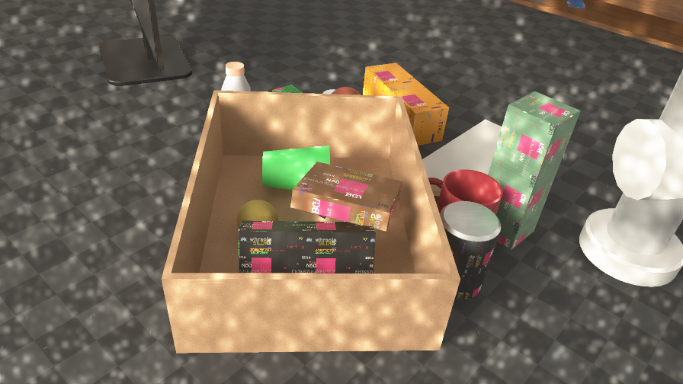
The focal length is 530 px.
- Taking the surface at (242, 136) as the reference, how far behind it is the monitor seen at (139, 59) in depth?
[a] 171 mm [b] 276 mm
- [b]
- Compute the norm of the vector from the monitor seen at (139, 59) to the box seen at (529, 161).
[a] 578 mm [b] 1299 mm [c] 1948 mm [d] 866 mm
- [d]
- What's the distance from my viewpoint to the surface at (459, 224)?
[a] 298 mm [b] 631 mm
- [b]
